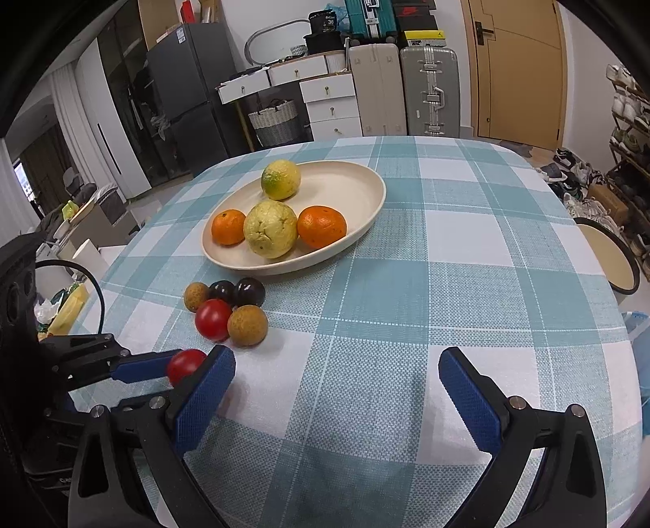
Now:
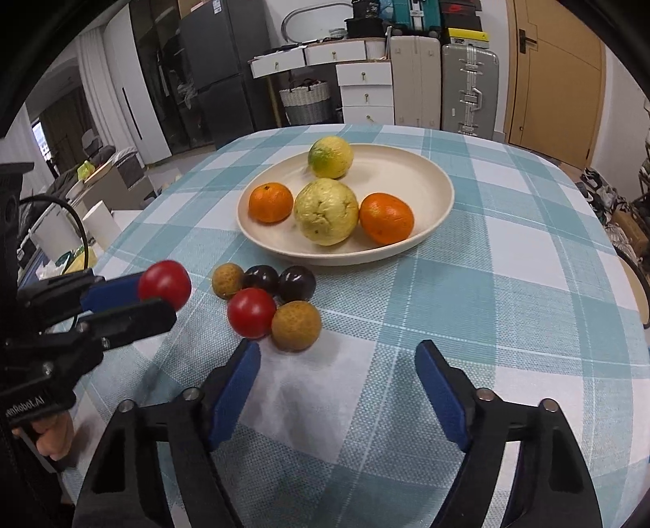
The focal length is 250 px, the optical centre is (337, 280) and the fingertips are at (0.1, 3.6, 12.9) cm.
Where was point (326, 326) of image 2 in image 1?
[274, 324]
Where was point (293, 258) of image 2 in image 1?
[244, 271]
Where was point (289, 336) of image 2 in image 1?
[239, 334]
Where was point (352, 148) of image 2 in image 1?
[299, 168]
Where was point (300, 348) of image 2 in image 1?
[251, 344]
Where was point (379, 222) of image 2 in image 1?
[311, 232]
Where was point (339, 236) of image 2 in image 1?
[281, 248]
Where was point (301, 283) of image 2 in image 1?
[252, 291]
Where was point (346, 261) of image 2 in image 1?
[286, 269]
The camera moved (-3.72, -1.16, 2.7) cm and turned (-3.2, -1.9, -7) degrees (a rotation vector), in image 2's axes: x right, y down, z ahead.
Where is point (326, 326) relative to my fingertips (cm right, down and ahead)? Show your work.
In image 1: (274, 324)
Lens distortion: small
With the camera's turn undone = (274, 324) rotated by (3.2, 1.9, 7) degrees = (279, 302)
Shift in x = 279 - 326 = -47 px
Pixels from centre = 279 - 337 = -58 px
Depth = (focal length × move right - pixels from centre × move ahead) / shift = (250 × (-3.72) - (-58) × 2.7) / (-47) = (-930 - (-156.6)) / (-47) = -773.4 / (-47) = 16.5 cm
Right of the camera = (x - centre x) × depth / focal length = (326 - 337) × 16.5 / 250 = -0.7 cm
Down from the camera = (y - centre y) × depth / focal length = (326 - 280) × 16.5 / 250 = 3.0 cm
Offset = (right, down, depth) - fingertips = (-0.7, 3.0, 16.5) - (0.1, 3.6, 12.9) = (-0.8, -0.6, 3.6) cm
Between the fingers? no
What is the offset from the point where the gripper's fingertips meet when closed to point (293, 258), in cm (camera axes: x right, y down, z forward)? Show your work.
In image 1: (244, 271)
Lens distortion: too large to triangulate
Depth by eye ≈ 16.6 cm
Right of the camera = (x - centre x) × depth / focal length = (293 - 337) × 16.6 / 250 = -2.9 cm
Down from the camera = (y - centre y) × depth / focal length = (258 - 280) × 16.6 / 250 = -1.5 cm
Offset = (right, down, depth) - fingertips = (-2.9, -1.5, 16.6) - (0.1, 3.6, 12.9) = (-3.0, -5.1, 3.7) cm
Between the fingers? no
